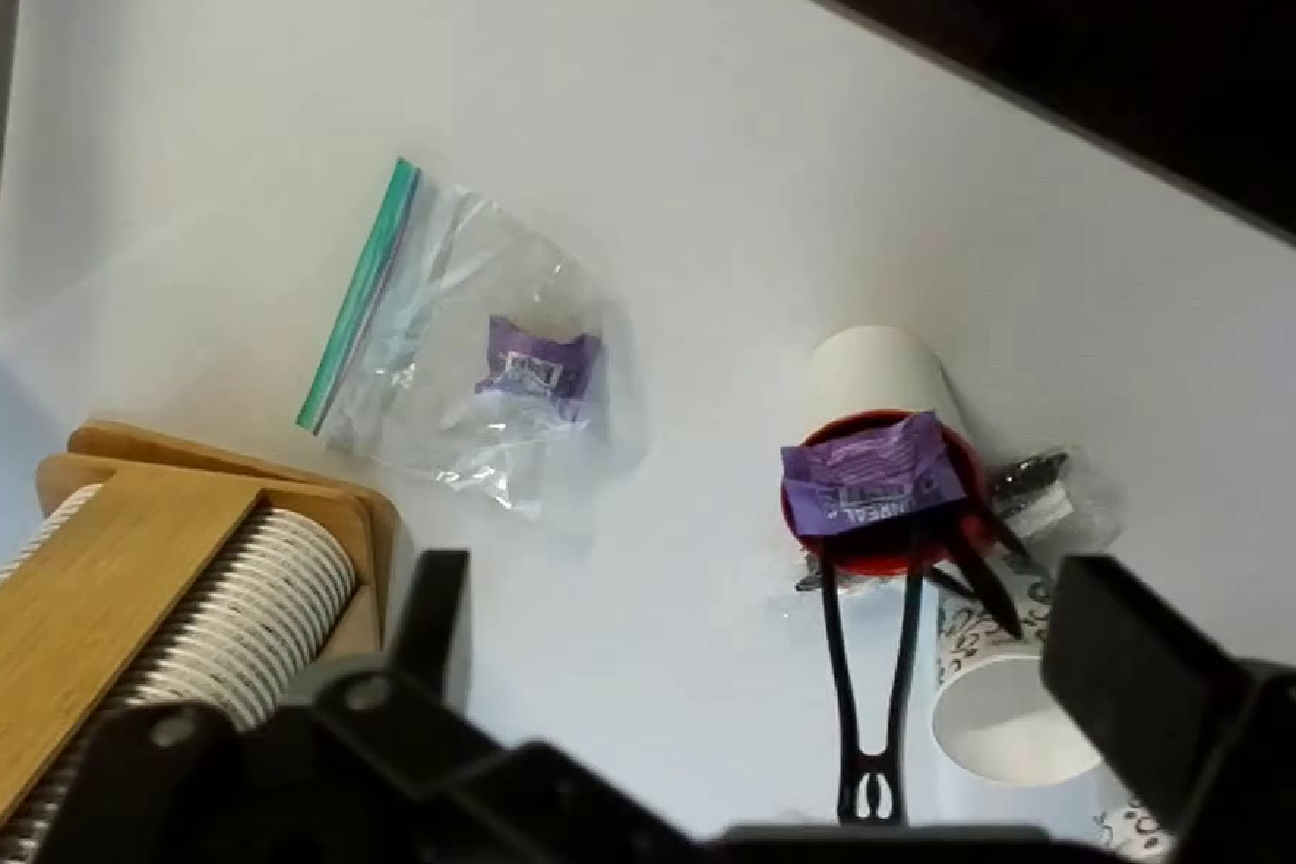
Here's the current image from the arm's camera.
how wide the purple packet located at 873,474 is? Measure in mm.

41 millimetres

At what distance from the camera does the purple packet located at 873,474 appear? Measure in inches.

18.3 inches

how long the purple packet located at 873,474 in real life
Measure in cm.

7.0 centimetres

